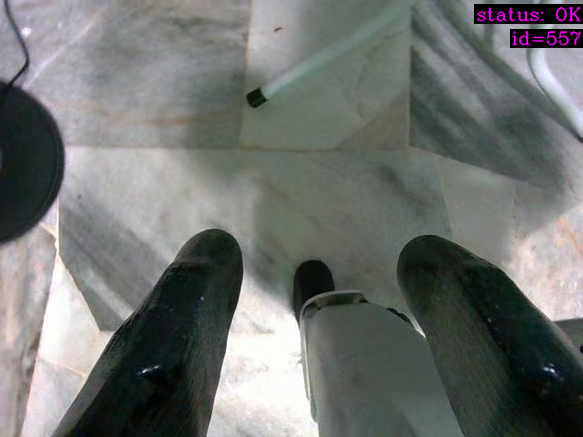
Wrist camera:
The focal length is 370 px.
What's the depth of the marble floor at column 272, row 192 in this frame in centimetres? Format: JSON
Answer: {"value_cm": 64.9}
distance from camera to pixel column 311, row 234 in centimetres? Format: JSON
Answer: {"value_cm": 64.8}
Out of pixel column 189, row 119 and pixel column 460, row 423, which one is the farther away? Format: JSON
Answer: {"value": "pixel column 189, row 119"}
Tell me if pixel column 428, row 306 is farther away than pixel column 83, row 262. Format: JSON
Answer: {"value": false}
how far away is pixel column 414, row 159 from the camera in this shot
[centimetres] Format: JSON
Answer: {"value_cm": 65.8}
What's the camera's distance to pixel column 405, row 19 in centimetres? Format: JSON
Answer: {"value_cm": 66.6}
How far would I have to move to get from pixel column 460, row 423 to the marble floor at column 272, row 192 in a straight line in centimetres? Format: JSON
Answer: {"value_cm": 58.6}
